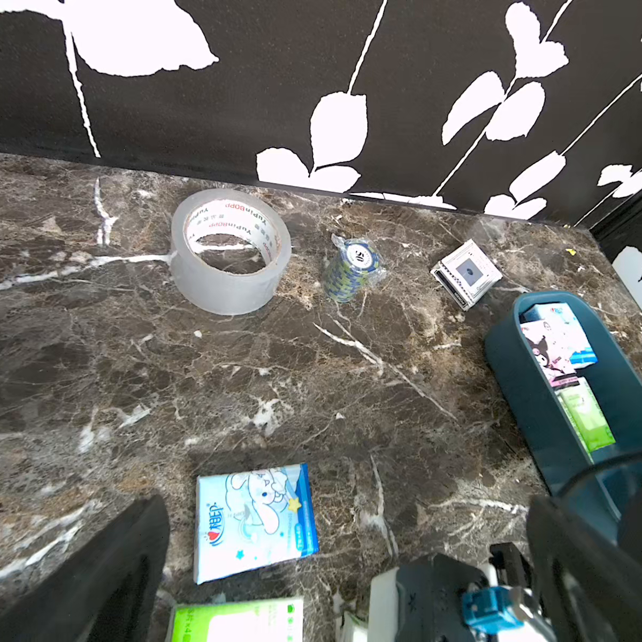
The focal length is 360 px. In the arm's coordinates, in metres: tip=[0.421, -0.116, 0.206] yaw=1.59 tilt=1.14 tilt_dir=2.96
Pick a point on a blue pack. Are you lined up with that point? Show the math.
Blue pack: pixel (255, 522)
Where the gripper would land, going straight down: (245, 559)
Gap right in the image ~ 0.003 m
Gap up in the image ~ 0.018 m
Image right, in the arm's axes = (cos(yaw), sin(yaw)) = (cos(1.59), sin(1.59)) = (-0.019, 1.000)
Image up, in the arm's axes = (-sin(yaw), cos(yaw)) = (-1.000, -0.019)
Move = gap right * image right + gap up * image up = 0.003 * (-0.019, 1.000) + 0.018 * (-1.000, -0.019) = (-0.018, 0.003) m
New position = tip + move = (0.421, -0.116) + (-0.018, 0.003) = (0.403, -0.113) m
Distance to move = sqrt((-0.018)**2 + 0.003**2) = 0.018 m
Lined up (within 0.02 m)? 0.018 < 0.02, so yes
